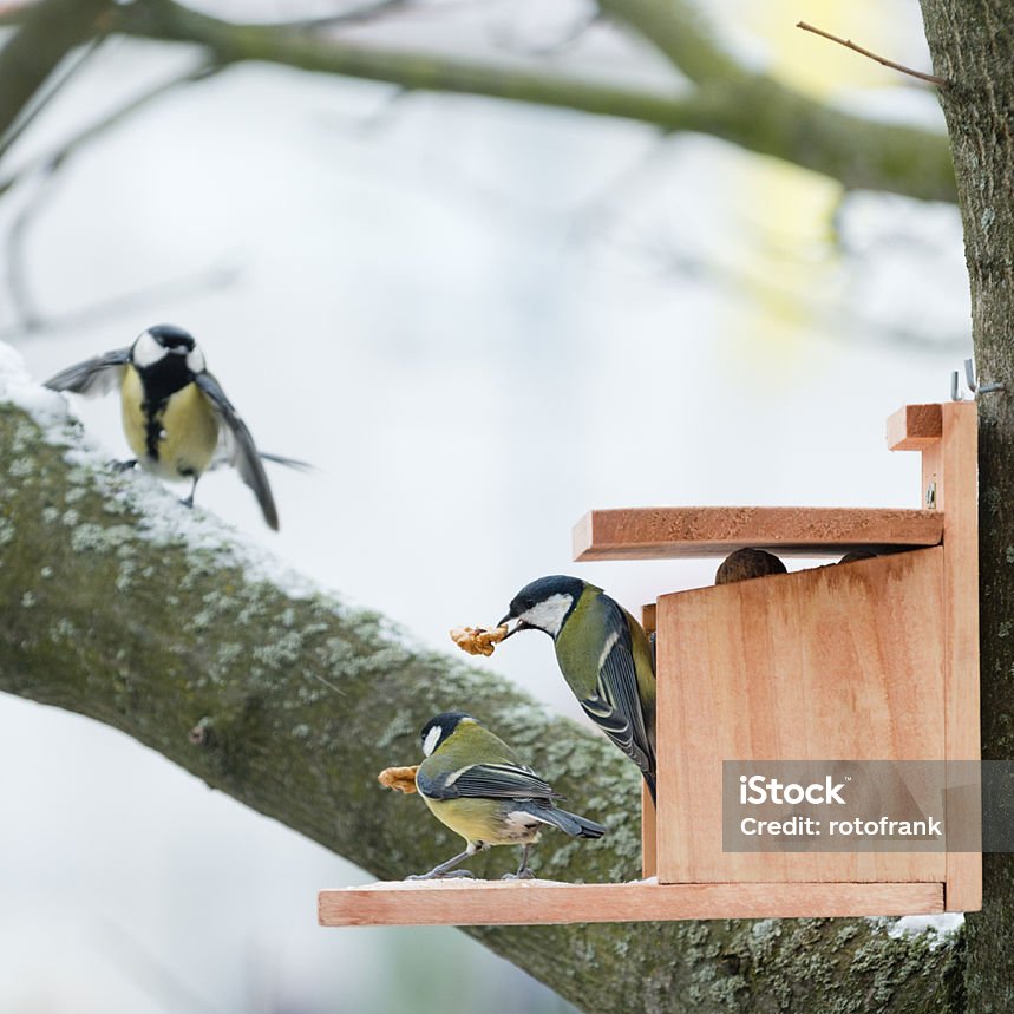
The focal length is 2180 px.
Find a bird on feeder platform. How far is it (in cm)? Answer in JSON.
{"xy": [483, 793], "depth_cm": 127.5}
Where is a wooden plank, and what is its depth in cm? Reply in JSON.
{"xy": [614, 903], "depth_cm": 114.3}
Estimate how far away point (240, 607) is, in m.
1.55
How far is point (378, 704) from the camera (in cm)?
151.8
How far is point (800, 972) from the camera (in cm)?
132.1
